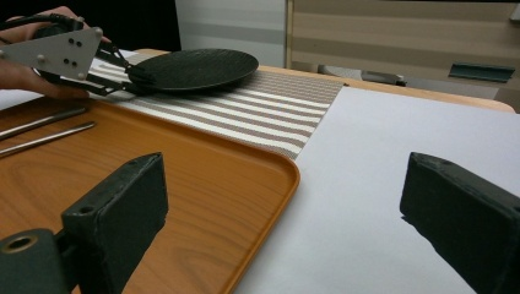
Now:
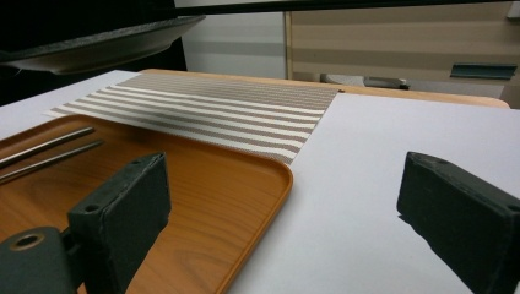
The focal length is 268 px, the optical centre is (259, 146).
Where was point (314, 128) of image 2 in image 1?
[319, 122]
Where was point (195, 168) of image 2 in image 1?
[195, 158]
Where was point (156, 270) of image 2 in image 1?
[153, 268]
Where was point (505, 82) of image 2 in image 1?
[502, 85]
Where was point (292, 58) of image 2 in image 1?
[292, 46]
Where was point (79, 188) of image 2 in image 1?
[69, 173]
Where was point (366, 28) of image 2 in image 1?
[368, 21]
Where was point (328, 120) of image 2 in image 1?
[333, 115]
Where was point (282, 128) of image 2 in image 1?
[286, 120]
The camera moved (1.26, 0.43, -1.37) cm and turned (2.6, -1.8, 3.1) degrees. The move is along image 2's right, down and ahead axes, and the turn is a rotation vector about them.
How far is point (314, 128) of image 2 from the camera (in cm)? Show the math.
In image 1: (319, 122)
Lens distortion: small
Without the rotation = (319, 122) rotated by (-2.6, 1.8, -3.1) degrees = (327, 131)
Disparity in x = 327 - 314 = 13 px
Pixels from centre = 327 - 259 = 68 px
Depth = (focal length · move right - pixels from centre · move ahead) / disparity = (268 · 1.26 - 68 · (-1.37)) / 13 = (337.68 - (-93.16)) / 13 = 430.84 / 13 = 33.1 cm
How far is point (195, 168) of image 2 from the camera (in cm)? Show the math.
In image 1: (195, 158)
Lens distortion: small
Without the rotation = (195, 158) rotated by (-2.6, 1.8, -3.1) degrees = (205, 173)
Disparity in x = 205 - 195 = 10 px
Pixels from centre = 205 - 259 = -54 px
Depth = (focal length · move right - pixels from centre · move ahead) / disparity = (268 · 1.26 - (-54) · (-1.37)) / 10 = (337.68 - 73.98) / 10 = 263.7 / 10 = 26.4 cm
